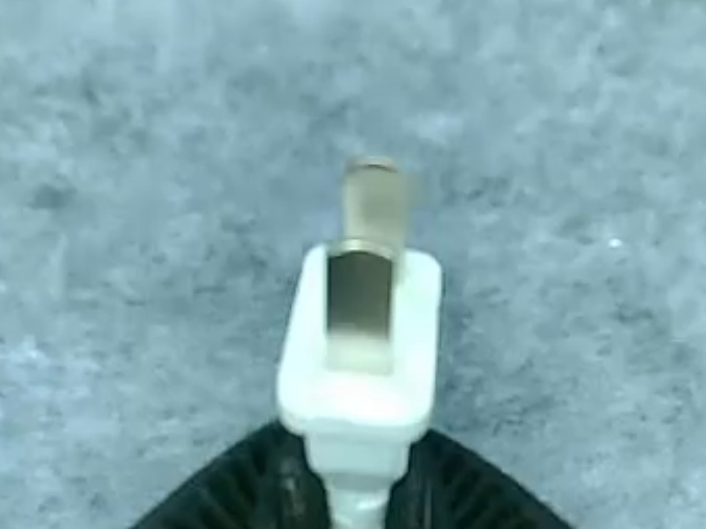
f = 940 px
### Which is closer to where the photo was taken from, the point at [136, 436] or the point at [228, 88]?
the point at [228, 88]

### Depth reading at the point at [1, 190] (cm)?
10.5 centimetres

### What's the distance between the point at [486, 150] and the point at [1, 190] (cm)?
5.3 centimetres

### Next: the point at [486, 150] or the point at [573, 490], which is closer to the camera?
the point at [486, 150]

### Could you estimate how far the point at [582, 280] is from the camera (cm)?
11.2 centimetres

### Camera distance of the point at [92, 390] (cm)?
12.2 centimetres

